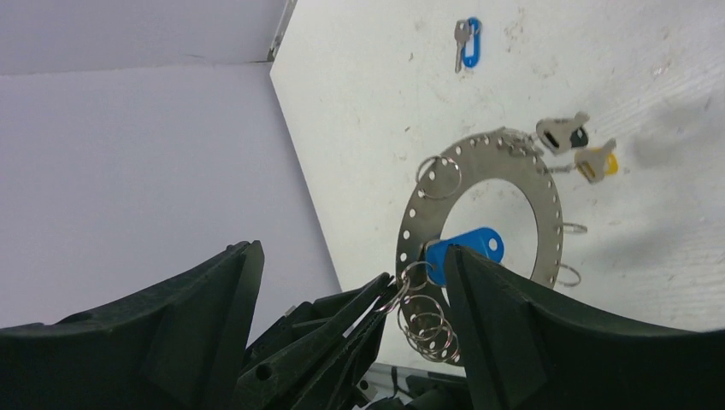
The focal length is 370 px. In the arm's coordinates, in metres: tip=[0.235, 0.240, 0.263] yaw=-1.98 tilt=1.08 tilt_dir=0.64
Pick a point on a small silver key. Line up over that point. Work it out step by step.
Small silver key: pixel (462, 34)
Where the gripper would land: (648, 156)
Offset right in the picture ≈ -0.201 m
Offset up in the picture ≈ 0.083 m
Picture right, in the arm's axes = (cos(yaw), sin(yaw)) = (cos(-1.98), sin(-1.98)) = (-0.398, -0.917)
Picture up, in the arm's axes = (-sin(yaw), cos(yaw)) = (0.917, -0.398)
Move = offset right * picture right + offset up * picture up = -0.201 * (-0.398, -0.917) + 0.083 * (0.917, -0.398) = (0.156, 0.151) m
New position = tip + move = (0.235, 0.240) + (0.156, 0.151) = (0.391, 0.391) m
Length of the move = sqrt(0.156^2 + 0.151^2) = 0.217 m
Lined up to begin with (within 0.02 m)? 0.217 >= 0.02, so no
